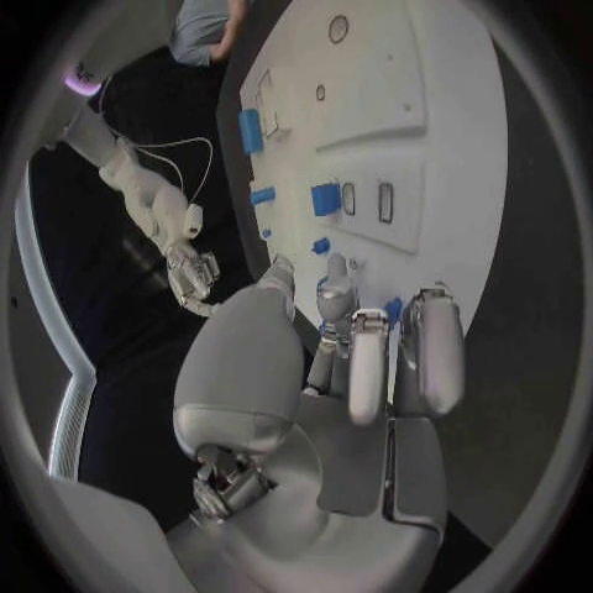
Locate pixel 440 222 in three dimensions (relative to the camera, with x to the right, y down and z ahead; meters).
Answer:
(0.090, -0.037, 0.079)

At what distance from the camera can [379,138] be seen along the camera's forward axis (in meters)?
0.092

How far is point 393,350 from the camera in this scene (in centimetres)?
15.3

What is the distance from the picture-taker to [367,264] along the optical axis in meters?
0.152

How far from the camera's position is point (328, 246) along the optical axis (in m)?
0.194

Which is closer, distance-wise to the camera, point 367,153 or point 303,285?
point 367,153

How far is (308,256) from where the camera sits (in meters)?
0.243

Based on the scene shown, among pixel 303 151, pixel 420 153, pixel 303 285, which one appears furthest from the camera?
pixel 303 285

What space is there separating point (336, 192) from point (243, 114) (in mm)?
207

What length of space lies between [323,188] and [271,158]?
0.498 feet

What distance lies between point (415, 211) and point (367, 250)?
0.195 ft

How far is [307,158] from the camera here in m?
0.163

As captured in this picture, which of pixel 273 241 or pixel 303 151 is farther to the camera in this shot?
pixel 273 241

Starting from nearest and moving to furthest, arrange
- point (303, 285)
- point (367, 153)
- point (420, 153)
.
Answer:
point (420, 153), point (367, 153), point (303, 285)

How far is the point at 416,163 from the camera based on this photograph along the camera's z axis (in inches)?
2.99

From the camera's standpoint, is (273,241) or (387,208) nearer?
(387,208)

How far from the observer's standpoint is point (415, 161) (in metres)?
0.076

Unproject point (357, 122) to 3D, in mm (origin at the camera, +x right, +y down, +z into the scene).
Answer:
(44, -103, 94)

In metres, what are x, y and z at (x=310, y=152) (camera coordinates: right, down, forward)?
(0.013, -0.124, 0.155)

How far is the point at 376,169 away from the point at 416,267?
0.214 feet

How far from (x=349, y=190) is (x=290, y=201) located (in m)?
0.114

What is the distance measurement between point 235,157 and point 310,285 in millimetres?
388

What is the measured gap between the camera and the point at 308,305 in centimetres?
29.4
